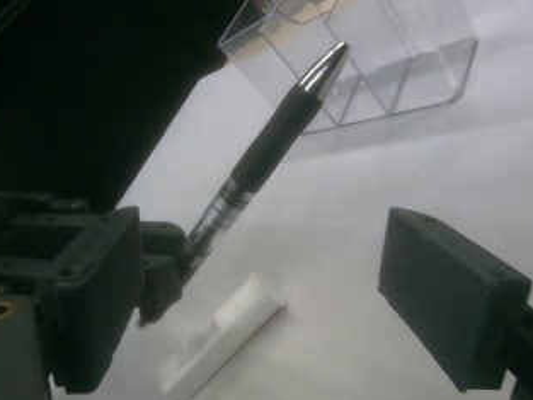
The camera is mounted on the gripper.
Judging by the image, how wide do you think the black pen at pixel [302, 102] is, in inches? 0.4 inches
